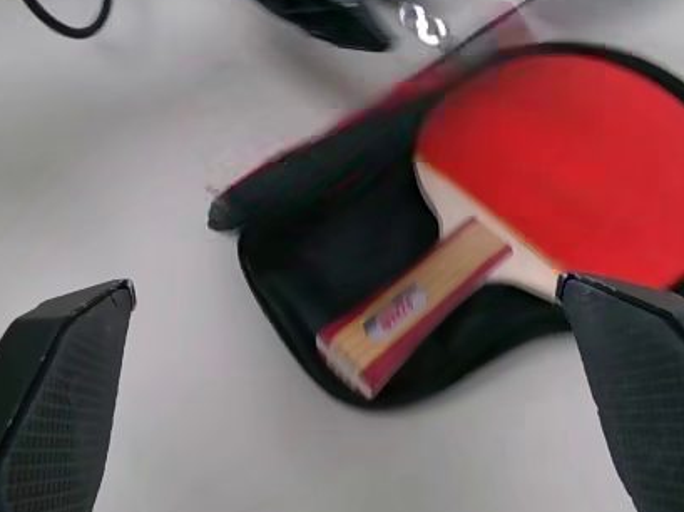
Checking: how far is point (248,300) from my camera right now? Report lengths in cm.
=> It's roughly 29.3 cm from the lens.
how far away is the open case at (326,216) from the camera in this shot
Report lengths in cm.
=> Approximately 30.6 cm.
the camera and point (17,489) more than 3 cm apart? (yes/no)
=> Yes.
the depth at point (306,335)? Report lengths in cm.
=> Estimated at 27.6 cm.
